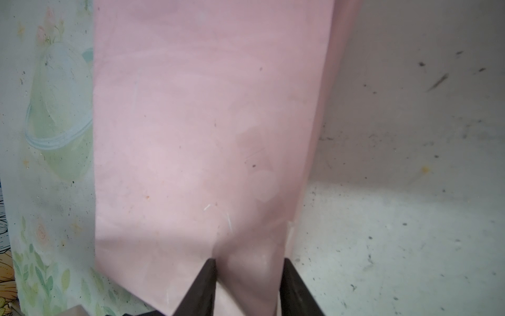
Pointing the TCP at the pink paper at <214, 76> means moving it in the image up.
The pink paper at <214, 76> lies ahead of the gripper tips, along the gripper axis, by 2.3 cm.
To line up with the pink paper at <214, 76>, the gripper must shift left.
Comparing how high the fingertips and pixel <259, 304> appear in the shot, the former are higher.
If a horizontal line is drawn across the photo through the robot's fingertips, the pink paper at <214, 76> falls above it.
